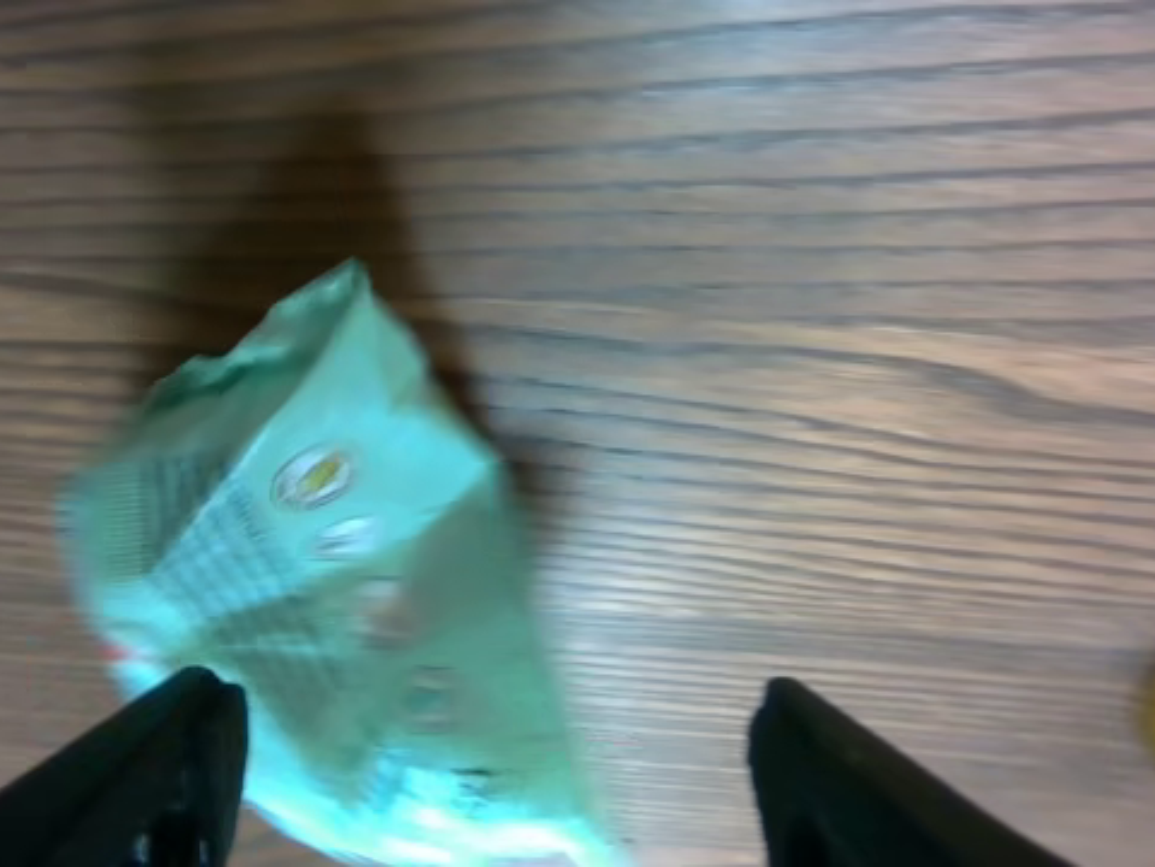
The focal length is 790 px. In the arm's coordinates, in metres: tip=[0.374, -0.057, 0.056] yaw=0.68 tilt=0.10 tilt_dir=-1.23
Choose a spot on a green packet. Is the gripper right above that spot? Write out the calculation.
Green packet: at (299, 540)
Where the gripper would land: (497, 442)
Gap right in the picture: about -0.028 m
Gap up in the picture: about 0.006 m (measured in the arm's xy plane; from this camera angle, the point appears below the landing spot)
Picture right, in the arm's axes = (cos(yaw), sin(yaw)) = (cos(0.68), sin(0.68)) = (0.778, 0.629)
Picture up, in the arm's axes = (-sin(yaw), cos(yaw)) = (-0.629, 0.778)
Move = gap right * picture right + gap up * picture up = -0.028 * (0.778, 0.629) + 0.006 * (-0.629, 0.778) = (-0.026, -0.013) m
Goal = tip + move = (0.374, -0.057) + (-0.026, -0.013) = (0.348, -0.070) m
Length of the move = sqrt((-0.026)^2 + (-0.013)^2) = 0.029 m
Lined up (within 0.02 m)? 0.029 >= 0.02, so no
